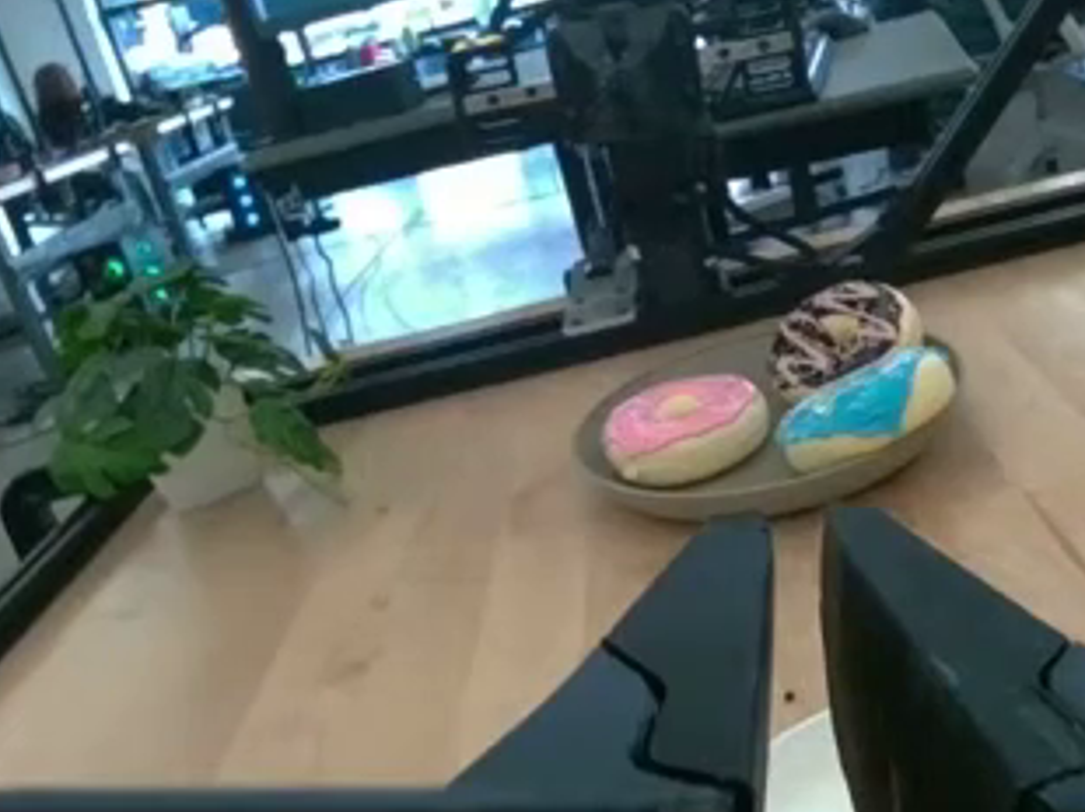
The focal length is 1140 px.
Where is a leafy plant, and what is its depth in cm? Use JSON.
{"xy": [159, 344], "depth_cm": 64.1}
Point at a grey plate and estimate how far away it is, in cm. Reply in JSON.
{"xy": [757, 488], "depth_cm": 48.6}
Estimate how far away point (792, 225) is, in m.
0.876
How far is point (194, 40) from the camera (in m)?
4.309
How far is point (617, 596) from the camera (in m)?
0.475
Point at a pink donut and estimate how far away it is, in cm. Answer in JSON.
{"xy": [687, 428], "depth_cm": 52.6}
